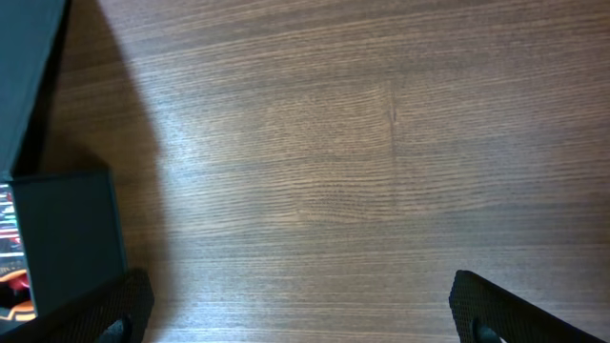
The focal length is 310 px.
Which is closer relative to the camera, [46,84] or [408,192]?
[408,192]

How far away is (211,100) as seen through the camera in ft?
0.80

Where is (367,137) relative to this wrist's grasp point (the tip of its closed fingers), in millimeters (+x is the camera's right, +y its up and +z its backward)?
(49, 59, -136)

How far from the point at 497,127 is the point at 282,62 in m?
0.16

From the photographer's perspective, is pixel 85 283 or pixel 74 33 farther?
pixel 74 33

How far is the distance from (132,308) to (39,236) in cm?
17.0

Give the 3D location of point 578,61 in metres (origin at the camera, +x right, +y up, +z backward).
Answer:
(0.185, 0.073, -0.206)

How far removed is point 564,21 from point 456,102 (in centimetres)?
8.4

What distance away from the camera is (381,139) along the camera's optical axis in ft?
0.75

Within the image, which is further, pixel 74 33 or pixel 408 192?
pixel 74 33

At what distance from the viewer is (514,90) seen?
8.39 inches

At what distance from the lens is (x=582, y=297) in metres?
0.22

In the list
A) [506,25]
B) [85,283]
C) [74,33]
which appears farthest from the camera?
[74,33]

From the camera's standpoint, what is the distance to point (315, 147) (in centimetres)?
23.7

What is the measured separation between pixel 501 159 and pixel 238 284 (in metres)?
0.23

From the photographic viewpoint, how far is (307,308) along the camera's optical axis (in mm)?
254

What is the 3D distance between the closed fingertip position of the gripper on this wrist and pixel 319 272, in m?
0.16

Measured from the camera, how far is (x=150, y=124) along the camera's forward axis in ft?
0.83

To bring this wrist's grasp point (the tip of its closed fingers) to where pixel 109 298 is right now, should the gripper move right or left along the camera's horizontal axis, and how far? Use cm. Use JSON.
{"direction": "left", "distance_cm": 4.6}

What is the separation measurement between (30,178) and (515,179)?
1.074 feet

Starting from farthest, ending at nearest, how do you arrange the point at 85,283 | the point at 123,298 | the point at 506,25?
the point at 85,283
the point at 506,25
the point at 123,298

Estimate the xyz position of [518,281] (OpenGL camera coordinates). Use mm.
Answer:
(162, -83, -228)

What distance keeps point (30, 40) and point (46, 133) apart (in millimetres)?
82

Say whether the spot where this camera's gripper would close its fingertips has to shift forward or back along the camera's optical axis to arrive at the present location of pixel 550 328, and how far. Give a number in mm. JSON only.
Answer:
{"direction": "back", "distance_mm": 35}

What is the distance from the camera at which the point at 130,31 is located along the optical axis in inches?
9.68

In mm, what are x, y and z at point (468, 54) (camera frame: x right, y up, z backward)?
(116, 81, -214)

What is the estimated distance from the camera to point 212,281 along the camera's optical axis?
26.3 centimetres
